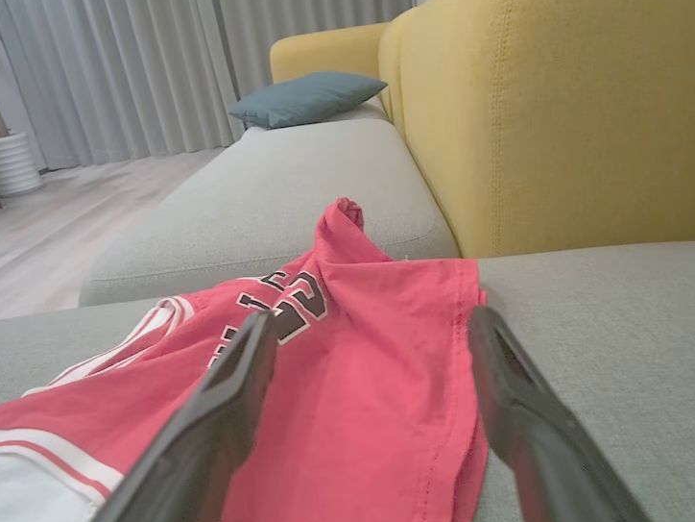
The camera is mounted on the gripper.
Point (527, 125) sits 52.4 cm from the camera.
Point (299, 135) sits 142.4 cm from the camera.
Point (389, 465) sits 22.7 cm from the camera.
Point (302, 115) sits 167.2 cm from the camera.
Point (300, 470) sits 23.4 cm from the camera.
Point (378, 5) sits 344.7 cm from the camera.
